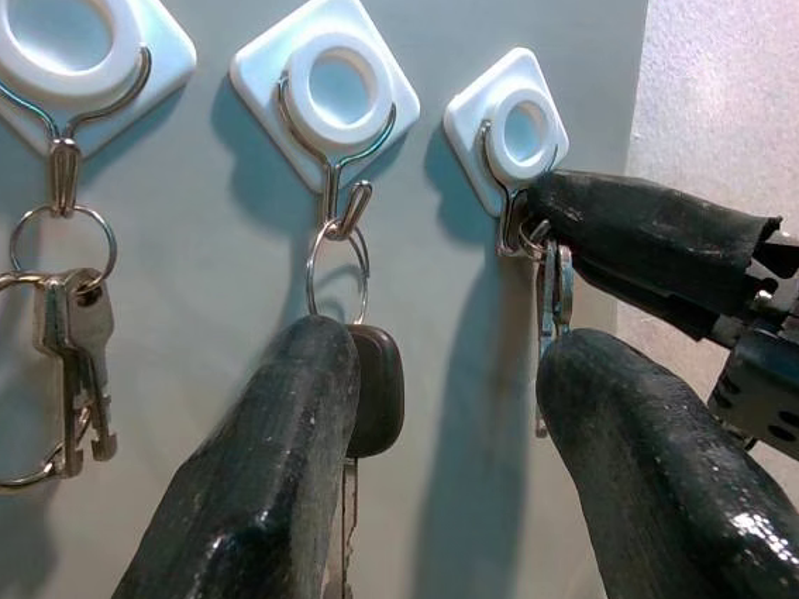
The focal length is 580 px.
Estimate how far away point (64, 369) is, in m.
0.113
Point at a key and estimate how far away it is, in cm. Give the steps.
Pixel: (89, 333)
Edges: (89, 269), (94, 458)
Span in pixels = sqrt((94 - 89)^2 + (458 - 269)^2) = 189 px
Actual span ≈ 4.1 cm
Depth = focal length * actual span / span in pixels = 580 * 4.1 / 189 = 12.6 cm
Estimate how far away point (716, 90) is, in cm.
26.4
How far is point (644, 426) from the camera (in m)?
0.069
